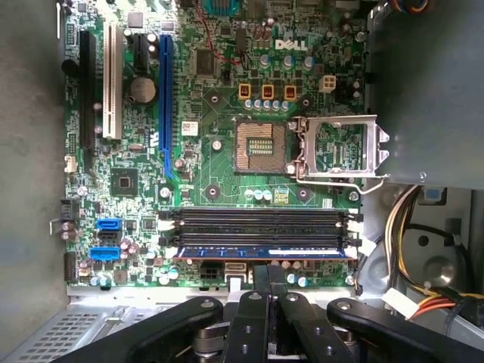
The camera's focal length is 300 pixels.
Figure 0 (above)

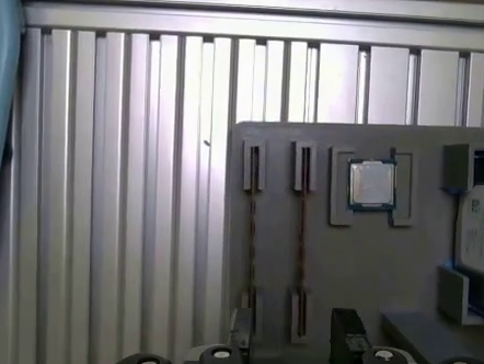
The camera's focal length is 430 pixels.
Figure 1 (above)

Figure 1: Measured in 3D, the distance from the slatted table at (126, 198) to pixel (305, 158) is 136 millimetres.
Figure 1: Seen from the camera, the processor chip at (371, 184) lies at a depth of 312 millimetres.
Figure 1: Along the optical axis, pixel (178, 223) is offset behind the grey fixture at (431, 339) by 56 millimetres.
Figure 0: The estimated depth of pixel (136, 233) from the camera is 245 millimetres.
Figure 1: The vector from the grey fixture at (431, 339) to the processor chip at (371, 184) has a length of 111 millimetres.
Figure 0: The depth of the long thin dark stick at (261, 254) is 231 millimetres.
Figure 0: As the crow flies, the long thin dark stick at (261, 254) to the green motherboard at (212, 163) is 83 millimetres.
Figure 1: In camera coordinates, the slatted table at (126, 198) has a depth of 329 millimetres.
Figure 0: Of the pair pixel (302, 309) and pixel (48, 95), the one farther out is pixel (48, 95).
